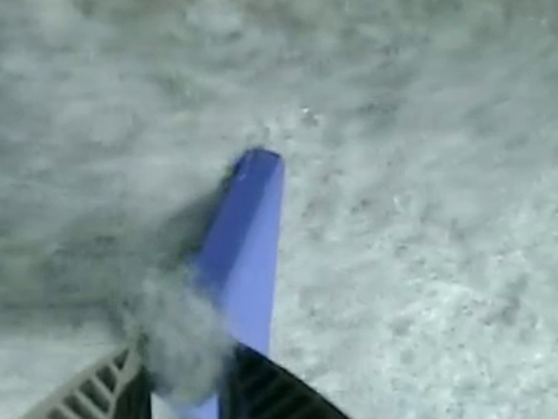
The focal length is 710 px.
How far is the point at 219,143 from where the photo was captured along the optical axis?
125 mm

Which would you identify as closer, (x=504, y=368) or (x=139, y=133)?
(x=139, y=133)

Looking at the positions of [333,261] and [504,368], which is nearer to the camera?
[333,261]

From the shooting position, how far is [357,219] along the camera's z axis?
0.142 m

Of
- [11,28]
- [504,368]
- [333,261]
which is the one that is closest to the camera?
[11,28]

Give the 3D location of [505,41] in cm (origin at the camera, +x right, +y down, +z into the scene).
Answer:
(4.3, -3.2, 14.4)

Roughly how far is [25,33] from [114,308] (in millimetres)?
49

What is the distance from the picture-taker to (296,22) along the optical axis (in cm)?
12.4

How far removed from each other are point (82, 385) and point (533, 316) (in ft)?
0.369

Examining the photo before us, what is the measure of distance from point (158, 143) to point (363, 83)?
0.040m

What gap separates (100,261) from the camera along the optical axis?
0.121 metres

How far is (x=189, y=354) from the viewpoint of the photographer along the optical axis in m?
0.116

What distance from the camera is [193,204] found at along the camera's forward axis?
0.126m

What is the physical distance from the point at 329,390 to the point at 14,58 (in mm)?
92

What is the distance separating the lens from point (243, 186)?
4.97 inches

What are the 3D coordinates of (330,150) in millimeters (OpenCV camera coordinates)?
(10, -11, 135)

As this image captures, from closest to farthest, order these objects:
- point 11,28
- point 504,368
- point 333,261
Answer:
point 11,28
point 333,261
point 504,368

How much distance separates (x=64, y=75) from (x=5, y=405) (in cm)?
5.8

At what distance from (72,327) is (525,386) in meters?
0.114

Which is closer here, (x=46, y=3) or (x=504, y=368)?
(x=46, y=3)

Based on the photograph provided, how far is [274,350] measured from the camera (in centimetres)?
14.3

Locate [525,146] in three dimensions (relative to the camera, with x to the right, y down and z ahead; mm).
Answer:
(52, -13, 155)

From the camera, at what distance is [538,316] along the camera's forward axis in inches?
6.82
